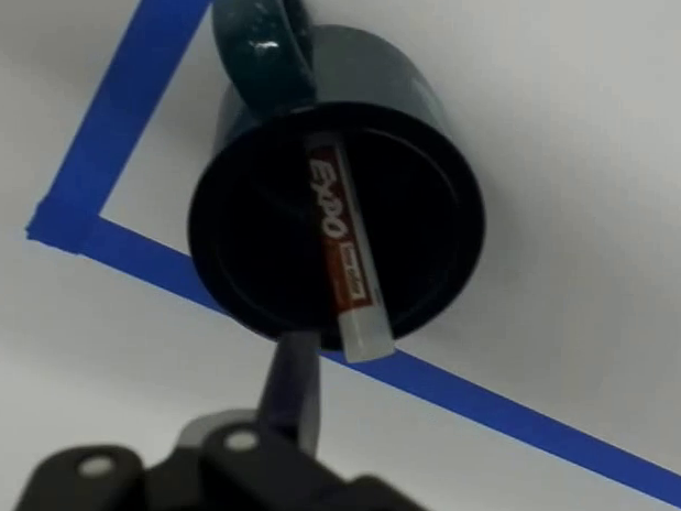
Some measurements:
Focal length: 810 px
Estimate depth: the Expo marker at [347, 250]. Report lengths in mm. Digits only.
297
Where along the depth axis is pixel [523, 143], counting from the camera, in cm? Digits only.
36.8
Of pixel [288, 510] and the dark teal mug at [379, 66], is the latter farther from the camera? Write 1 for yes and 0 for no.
1
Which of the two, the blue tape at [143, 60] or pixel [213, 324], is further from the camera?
pixel [213, 324]
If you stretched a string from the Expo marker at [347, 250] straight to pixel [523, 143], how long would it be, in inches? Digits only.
4.7
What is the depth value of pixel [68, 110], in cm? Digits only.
34.8
